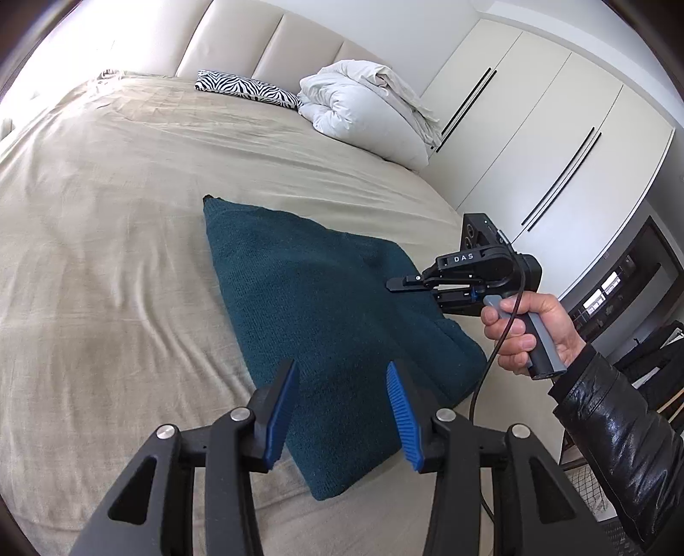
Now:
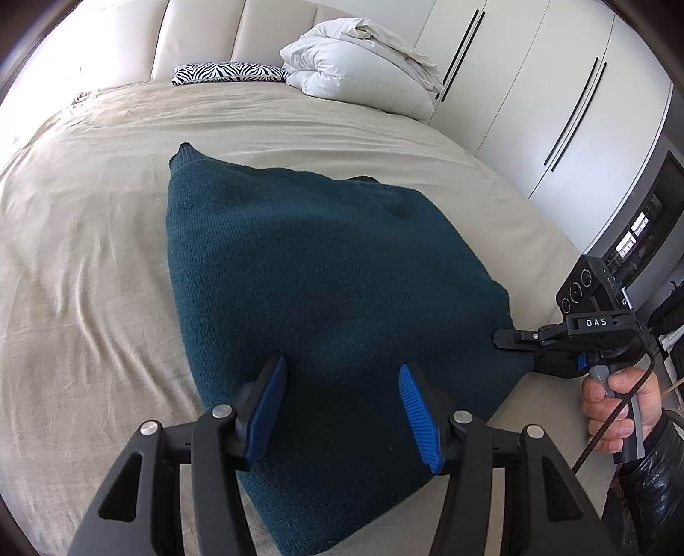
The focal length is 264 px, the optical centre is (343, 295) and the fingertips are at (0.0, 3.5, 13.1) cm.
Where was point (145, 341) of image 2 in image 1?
[209, 344]
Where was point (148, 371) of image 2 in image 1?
[212, 367]
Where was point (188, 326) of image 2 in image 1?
[242, 339]
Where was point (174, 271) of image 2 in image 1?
[227, 303]
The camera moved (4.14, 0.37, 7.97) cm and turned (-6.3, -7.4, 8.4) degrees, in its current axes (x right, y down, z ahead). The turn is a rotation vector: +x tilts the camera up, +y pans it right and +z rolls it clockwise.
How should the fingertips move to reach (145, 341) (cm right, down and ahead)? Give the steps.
Match in image 1: (209, 344)
Lens distortion: too large to triangulate
Estimated depth ≈ 12.0 cm
Right of the camera ≈ -11.5 cm
Down from the camera ≈ 2.7 cm
From the fingertips = (right, down, depth) - fingertips = (-11.5, 2.7, 12.0) - (0.0, 3.5, 13.1) = (-11.5, -0.8, -1.1) cm
Between the fingers? no
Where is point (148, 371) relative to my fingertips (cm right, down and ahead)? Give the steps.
Match in image 1: (212, 367)
Lens distortion: too large to triangulate
Estimated depth ≈ 11.1 cm
Right of the camera ≈ -10.7 cm
Down from the camera ≈ 4.2 cm
From the fingertips = (right, down, depth) - fingertips = (-10.7, 4.2, 11.1) - (0.0, 3.5, 13.1) = (-10.7, 0.7, -2.0) cm
Between the fingers? no
